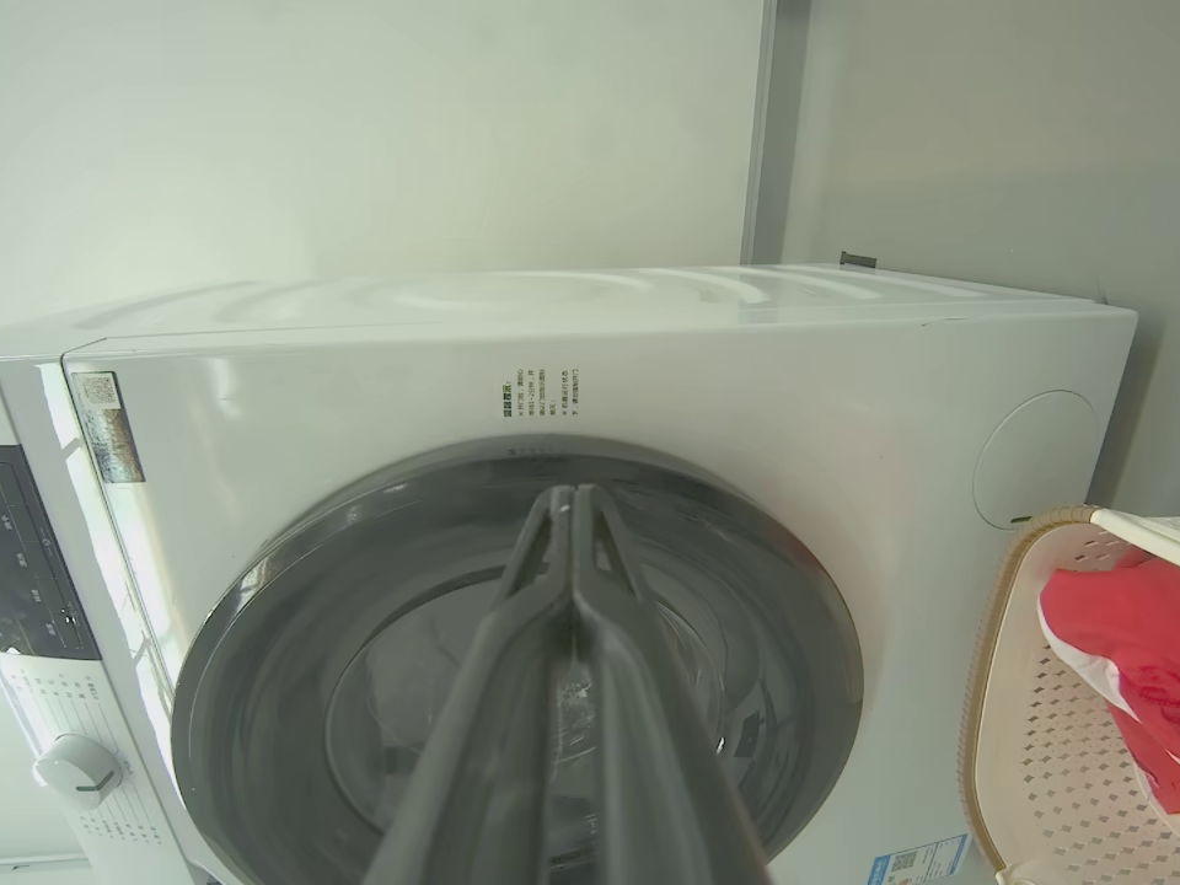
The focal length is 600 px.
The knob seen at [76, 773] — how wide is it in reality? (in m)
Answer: around 0.061 meters
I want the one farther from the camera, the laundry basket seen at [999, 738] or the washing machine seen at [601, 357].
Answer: the laundry basket
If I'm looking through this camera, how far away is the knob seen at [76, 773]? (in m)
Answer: around 0.464 meters
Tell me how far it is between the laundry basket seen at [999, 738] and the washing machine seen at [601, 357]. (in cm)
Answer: around 42.4 centimeters
